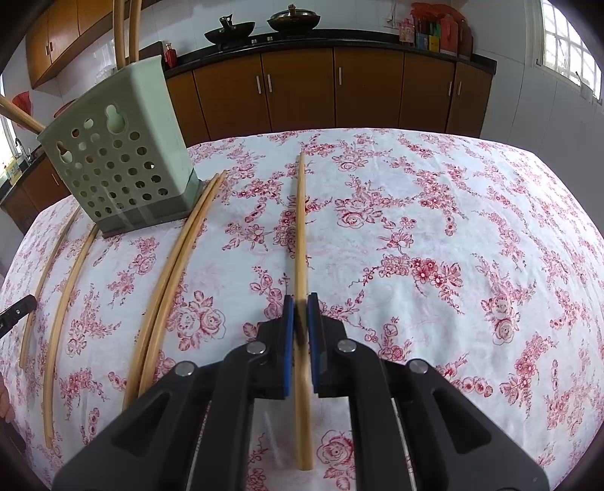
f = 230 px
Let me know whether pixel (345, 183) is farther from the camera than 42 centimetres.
Nope
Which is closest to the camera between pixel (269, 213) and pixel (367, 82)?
Pixel (269, 213)
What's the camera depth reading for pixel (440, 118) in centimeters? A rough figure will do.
113 centimetres
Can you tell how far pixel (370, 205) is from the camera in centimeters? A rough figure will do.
18 centimetres
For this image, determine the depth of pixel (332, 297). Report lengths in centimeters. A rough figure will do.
13 centimetres
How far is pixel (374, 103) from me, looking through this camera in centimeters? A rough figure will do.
109 centimetres
